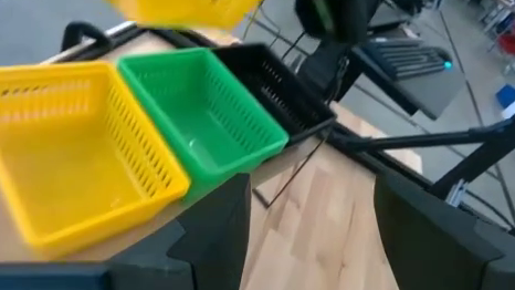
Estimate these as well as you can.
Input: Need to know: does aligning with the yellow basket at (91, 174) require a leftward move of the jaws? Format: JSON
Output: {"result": true}
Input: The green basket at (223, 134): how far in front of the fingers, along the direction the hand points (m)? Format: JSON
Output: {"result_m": 0.291}
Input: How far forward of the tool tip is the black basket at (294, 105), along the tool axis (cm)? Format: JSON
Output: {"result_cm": 37.4}
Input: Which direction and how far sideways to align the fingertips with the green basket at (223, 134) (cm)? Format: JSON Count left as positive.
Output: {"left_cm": 7.8}
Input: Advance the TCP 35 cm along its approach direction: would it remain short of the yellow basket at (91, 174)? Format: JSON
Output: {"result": false}
